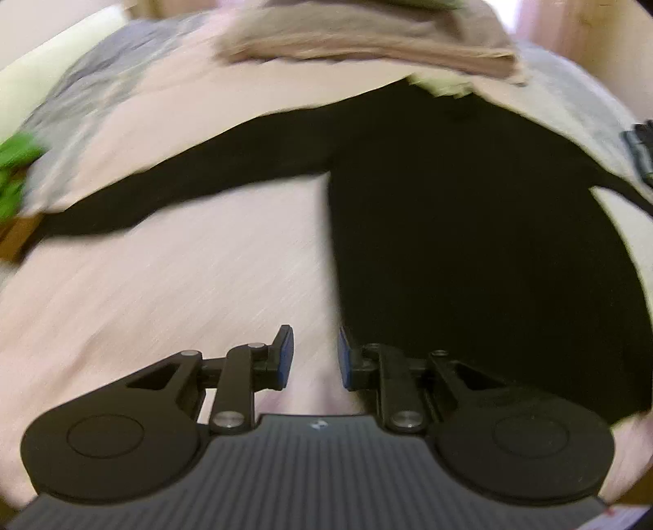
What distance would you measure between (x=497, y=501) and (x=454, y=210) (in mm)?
334

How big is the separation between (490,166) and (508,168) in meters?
0.034

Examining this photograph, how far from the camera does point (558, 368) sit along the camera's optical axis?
229 millimetres

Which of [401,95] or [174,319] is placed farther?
[401,95]

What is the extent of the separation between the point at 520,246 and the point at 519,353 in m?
0.131

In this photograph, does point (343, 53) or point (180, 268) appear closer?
point (180, 268)

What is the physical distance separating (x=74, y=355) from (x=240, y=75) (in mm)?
591

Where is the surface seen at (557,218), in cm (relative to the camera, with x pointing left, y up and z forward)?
(-32.3, 6.7, 32.4)

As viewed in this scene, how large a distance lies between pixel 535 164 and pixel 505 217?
16.8 centimetres

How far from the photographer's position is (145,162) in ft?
1.260

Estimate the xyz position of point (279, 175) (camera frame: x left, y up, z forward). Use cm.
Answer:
(5.5, 11.3, 35.9)

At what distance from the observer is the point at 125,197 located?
0.342 m

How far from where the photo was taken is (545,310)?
26.1 cm

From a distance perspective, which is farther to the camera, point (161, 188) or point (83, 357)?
point (161, 188)

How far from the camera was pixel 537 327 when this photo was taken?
9.94 inches

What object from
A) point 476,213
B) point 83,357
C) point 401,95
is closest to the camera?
point 83,357

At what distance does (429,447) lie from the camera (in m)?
0.053

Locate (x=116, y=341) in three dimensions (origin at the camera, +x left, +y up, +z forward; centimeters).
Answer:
(20.4, -7.2, 24.3)

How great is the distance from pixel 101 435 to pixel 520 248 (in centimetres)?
38.2

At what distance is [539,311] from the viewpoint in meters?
0.261

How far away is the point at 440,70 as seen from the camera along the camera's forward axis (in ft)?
1.882

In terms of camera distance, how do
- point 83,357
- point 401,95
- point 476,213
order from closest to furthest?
point 83,357
point 476,213
point 401,95

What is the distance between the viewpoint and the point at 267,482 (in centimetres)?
4.4
